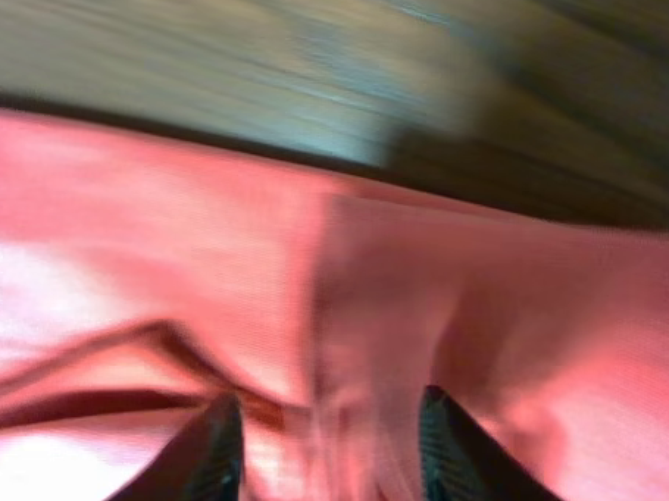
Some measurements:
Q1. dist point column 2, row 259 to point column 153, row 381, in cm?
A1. 6.5 centimetres

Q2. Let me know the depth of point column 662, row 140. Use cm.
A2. 10.7 centimetres

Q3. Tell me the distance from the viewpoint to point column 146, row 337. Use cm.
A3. 14.8 centimetres

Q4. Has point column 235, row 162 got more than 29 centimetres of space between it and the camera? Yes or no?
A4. No

